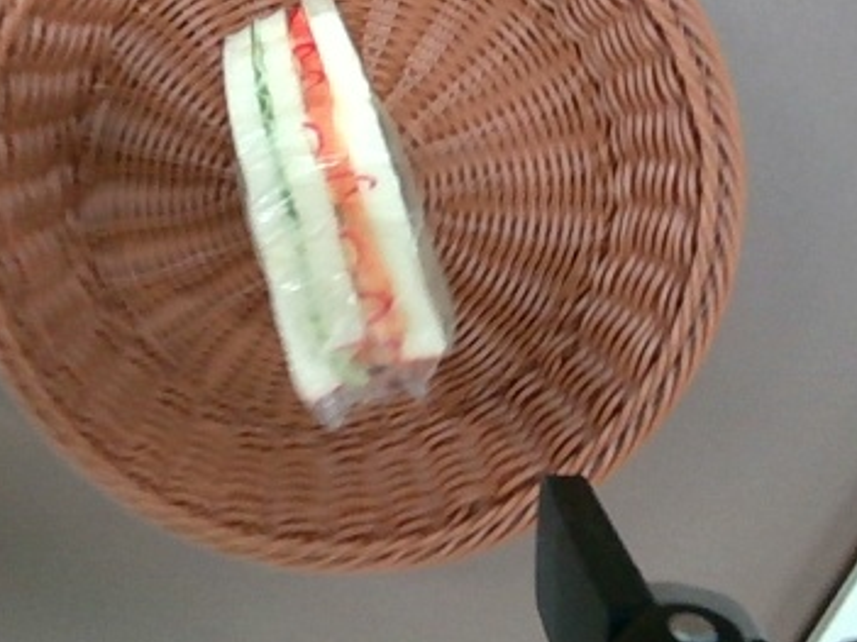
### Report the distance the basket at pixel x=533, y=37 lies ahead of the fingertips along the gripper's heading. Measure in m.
0.224

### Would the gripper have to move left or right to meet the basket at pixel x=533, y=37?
right

